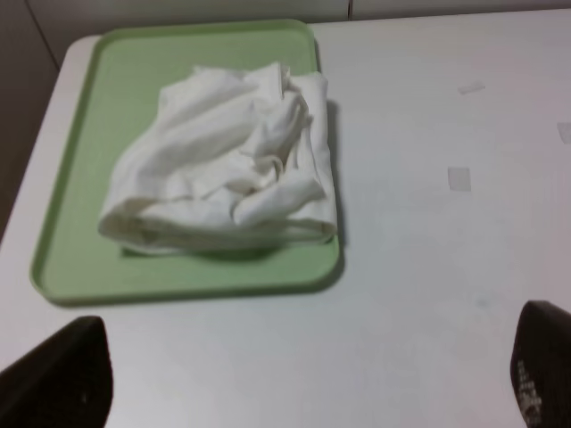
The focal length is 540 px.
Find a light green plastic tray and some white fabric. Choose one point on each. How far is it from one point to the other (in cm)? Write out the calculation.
Light green plastic tray: pixel (80, 267), depth ≈ 47.6 cm
White fabric: pixel (228, 169), depth ≈ 46.2 cm
Gap across the image ≈ 15.5 cm
Depth gap = 47.6 - 46.2 = 1.4 cm
Total distance = √(gap across the image² + depth gap²) = √(15.5² + 1.4²) = 15.6 cm
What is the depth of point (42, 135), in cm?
58.2
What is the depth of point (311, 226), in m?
0.47
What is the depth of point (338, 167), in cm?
53.4
